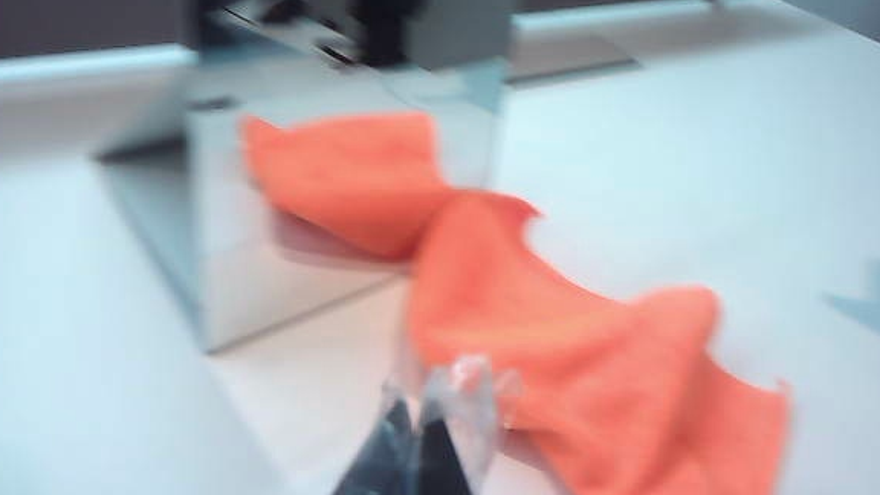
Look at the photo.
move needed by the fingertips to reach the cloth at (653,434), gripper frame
right 92mm / down 204mm / forward 167mm

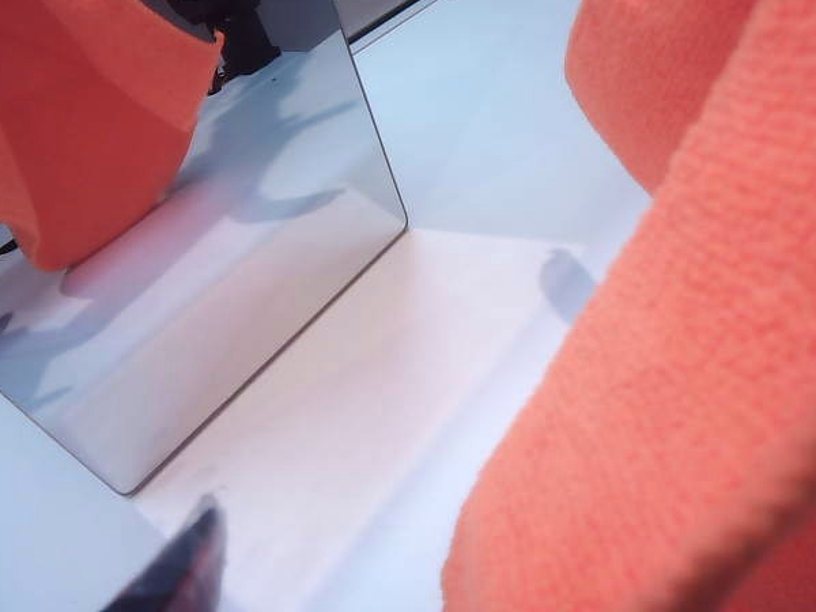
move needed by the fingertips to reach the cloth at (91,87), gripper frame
left 93mm / up 40mm / forward 134mm

